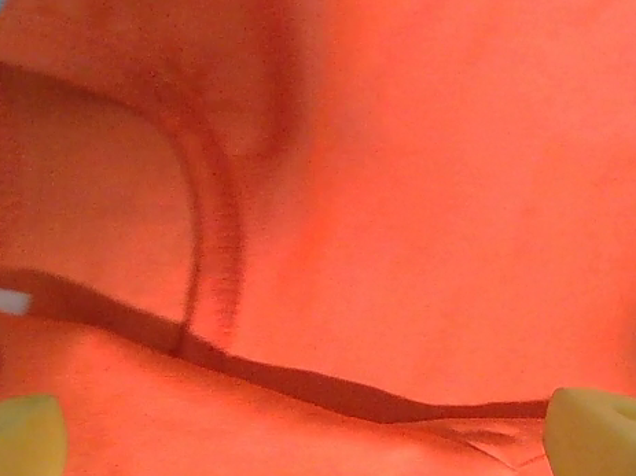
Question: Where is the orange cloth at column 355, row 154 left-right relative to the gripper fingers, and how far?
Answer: right: 0.02 m

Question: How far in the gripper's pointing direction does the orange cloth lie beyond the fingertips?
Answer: approx. 0.10 m

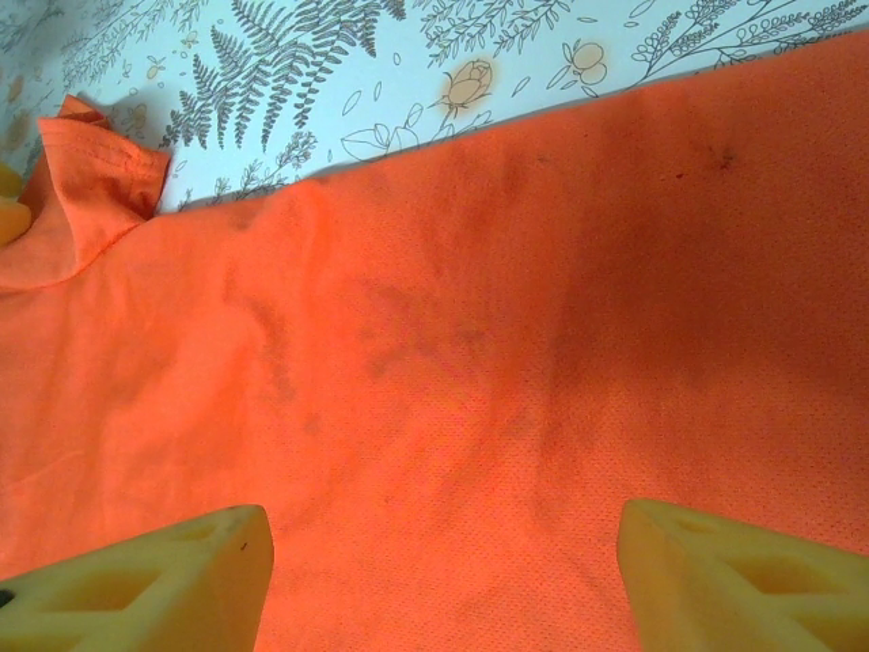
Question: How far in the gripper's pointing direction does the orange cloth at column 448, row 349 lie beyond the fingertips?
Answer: approx. 0.09 m

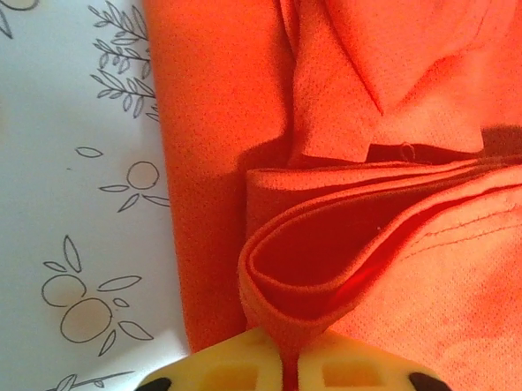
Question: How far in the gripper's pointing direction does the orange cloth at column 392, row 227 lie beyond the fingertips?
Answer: approx. 0.02 m

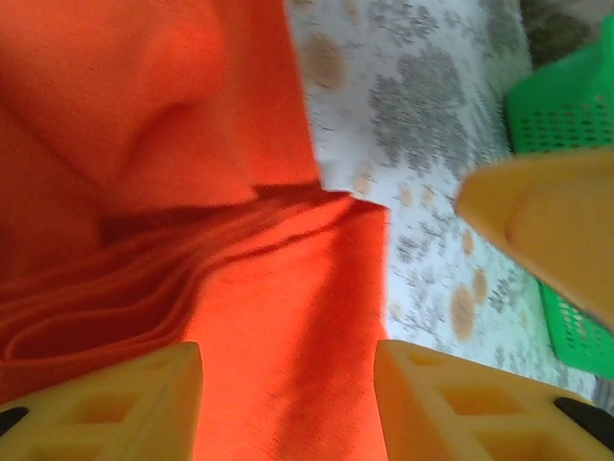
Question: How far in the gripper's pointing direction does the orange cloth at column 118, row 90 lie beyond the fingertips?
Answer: approx. 0.04 m

